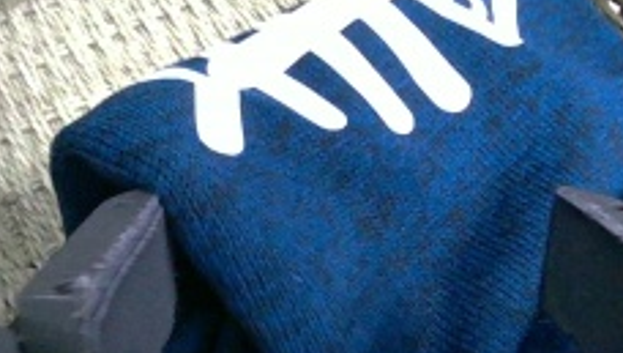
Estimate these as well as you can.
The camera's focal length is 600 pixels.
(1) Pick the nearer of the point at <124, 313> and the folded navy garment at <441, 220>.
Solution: The point at <124, 313>
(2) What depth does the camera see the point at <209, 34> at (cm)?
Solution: Around 25.7 cm
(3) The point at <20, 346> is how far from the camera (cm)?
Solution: Around 6.6 cm
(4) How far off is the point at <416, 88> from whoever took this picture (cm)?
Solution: Around 14.9 cm
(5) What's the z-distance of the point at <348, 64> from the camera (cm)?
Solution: Around 14.6 cm
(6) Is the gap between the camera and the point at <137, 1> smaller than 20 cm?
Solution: No
